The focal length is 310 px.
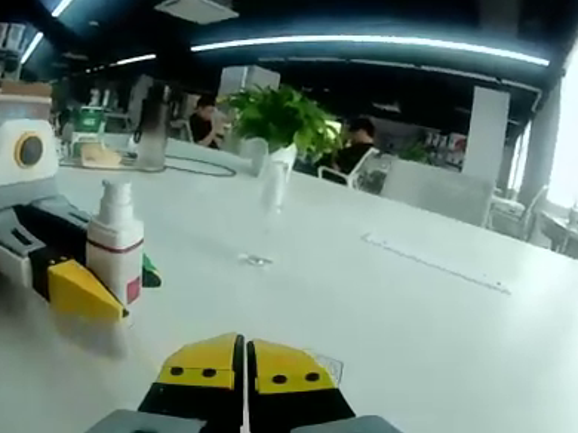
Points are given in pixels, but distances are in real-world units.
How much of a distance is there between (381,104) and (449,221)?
479.7 centimetres

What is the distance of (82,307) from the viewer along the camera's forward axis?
0.14 meters

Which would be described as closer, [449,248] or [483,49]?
[449,248]

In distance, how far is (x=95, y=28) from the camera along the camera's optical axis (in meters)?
4.02

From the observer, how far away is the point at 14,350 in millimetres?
129

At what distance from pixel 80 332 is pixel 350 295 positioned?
10.61 inches

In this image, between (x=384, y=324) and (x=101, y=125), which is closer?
(x=384, y=324)

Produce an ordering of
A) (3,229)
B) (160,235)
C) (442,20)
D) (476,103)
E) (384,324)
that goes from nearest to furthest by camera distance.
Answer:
(3,229)
(384,324)
(160,235)
(442,20)
(476,103)

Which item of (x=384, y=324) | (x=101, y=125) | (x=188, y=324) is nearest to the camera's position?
(x=188, y=324)

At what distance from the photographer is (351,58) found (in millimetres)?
4699

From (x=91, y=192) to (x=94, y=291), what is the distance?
42.9cm

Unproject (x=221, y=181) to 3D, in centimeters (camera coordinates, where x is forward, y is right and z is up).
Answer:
(85.0, -18.5, 9.5)

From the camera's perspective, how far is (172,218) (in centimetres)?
45.9

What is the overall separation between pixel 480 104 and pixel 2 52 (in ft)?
26.42

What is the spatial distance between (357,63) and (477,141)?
247.7cm

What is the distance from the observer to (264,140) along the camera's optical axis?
96.7 centimetres

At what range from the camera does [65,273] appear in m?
0.14

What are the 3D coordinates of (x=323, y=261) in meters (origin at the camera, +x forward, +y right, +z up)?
(0.428, 0.048, -0.062)

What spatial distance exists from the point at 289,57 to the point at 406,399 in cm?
564.6

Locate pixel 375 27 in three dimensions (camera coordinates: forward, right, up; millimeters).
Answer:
(3405, 1175, 2372)

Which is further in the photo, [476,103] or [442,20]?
[476,103]

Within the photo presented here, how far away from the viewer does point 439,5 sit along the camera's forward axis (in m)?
2.49

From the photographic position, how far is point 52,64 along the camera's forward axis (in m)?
4.10
